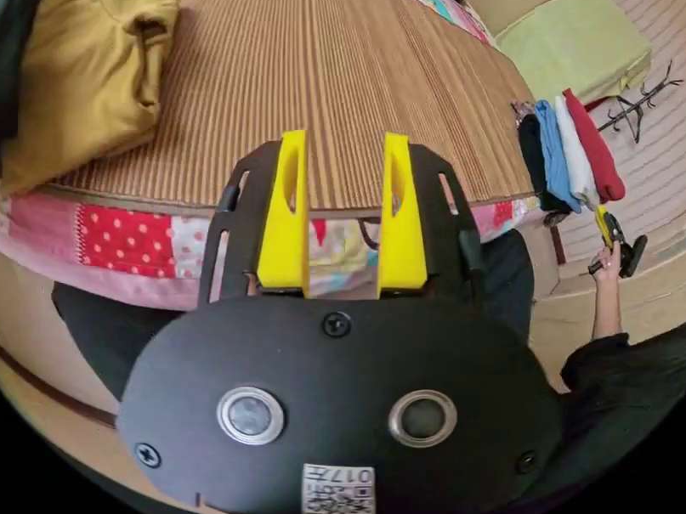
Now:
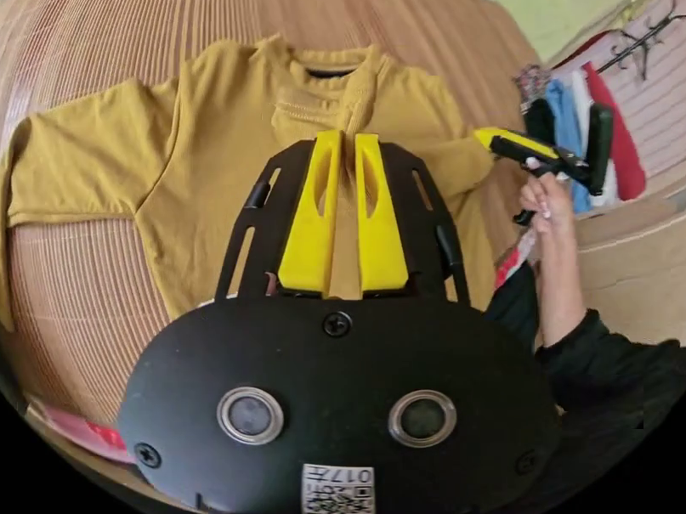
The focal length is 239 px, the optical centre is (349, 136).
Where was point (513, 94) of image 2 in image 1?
[509, 115]
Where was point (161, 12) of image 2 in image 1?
out of view
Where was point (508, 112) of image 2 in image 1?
[505, 126]
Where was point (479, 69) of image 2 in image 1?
[482, 87]
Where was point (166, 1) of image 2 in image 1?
out of view
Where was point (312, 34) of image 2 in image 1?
[377, 26]
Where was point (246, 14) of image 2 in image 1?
[339, 1]
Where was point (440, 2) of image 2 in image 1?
[459, 39]
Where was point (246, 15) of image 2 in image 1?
[340, 2]
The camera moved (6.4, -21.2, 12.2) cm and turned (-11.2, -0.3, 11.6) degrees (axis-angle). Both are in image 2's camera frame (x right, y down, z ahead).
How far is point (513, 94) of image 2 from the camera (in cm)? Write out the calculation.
Same point in image 1: (509, 115)
Lens distortion: too large to triangulate
Depth ≈ 55.5 cm
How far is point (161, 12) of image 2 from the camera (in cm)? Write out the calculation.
Same point in image 1: out of view, so can't triangulate
Depth ≈ 25.4 cm
